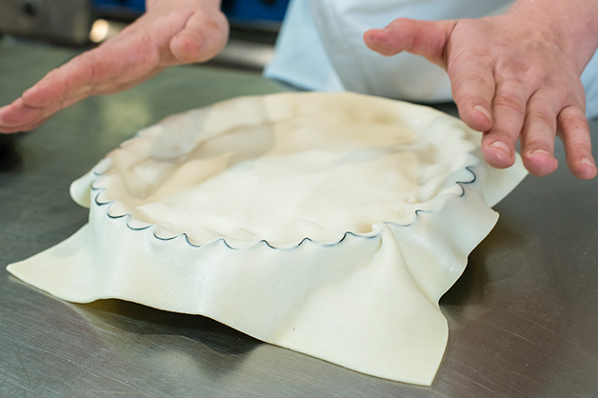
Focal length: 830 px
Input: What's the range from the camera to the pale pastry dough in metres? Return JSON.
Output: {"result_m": 0.597}
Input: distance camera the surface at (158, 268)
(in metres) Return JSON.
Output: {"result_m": 0.559}
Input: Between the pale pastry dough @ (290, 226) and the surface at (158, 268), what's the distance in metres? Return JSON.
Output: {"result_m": 0.100}
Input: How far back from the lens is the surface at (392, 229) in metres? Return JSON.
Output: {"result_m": 0.560}
